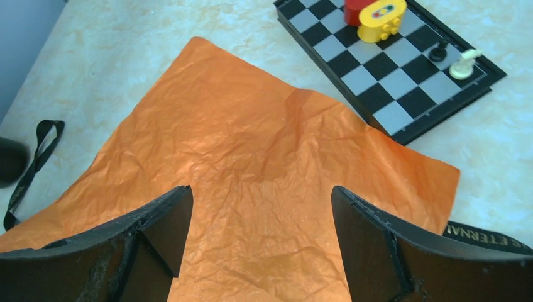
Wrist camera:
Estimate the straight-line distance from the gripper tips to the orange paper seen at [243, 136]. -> 29.1 centimetres
